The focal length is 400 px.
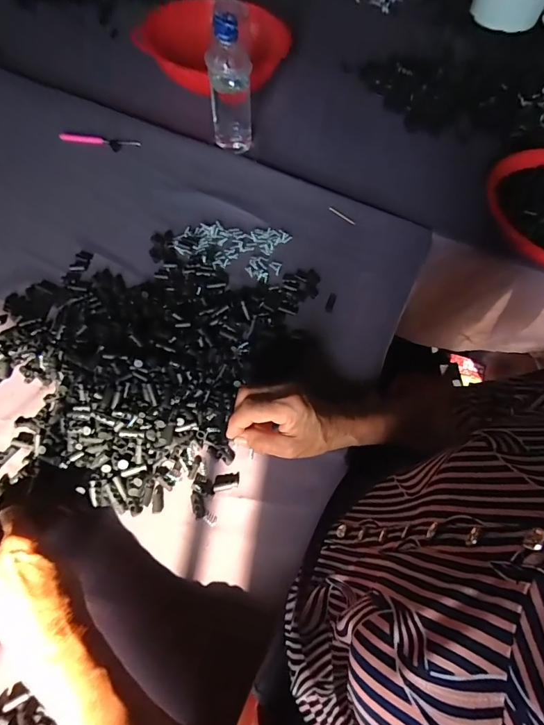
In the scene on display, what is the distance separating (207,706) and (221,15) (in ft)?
2.390

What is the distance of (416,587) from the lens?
0.726 ft

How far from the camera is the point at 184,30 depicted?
0.671 metres

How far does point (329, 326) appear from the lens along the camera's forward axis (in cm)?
50.1

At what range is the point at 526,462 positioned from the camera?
22.9 centimetres

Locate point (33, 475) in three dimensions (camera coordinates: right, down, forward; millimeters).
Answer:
(-226, 108, 387)

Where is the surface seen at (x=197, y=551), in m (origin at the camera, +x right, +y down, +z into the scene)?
(-0.070, 0.180, 0.378)

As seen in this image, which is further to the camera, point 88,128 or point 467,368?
point 467,368

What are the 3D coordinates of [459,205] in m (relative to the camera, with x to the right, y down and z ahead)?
(0.287, -0.239, 0.605)

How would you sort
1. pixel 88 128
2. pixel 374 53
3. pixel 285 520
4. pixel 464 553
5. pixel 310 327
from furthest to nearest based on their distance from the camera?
pixel 374 53, pixel 88 128, pixel 310 327, pixel 285 520, pixel 464 553

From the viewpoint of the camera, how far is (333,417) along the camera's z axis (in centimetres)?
39.1

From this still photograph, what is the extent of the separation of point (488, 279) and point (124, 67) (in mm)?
794

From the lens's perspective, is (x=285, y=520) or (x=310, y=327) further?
(x=310, y=327)

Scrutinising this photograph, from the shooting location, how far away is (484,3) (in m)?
0.858

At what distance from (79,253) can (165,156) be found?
8.13 inches

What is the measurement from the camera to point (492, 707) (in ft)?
0.512

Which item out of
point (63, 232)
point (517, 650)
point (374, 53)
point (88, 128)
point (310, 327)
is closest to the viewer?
point (517, 650)

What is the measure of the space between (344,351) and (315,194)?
0.890 feet

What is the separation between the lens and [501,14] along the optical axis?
2.832 ft

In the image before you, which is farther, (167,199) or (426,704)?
(167,199)

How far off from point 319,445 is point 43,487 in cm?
26.4

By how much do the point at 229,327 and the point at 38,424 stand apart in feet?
0.736

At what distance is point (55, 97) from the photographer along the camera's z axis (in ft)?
2.163
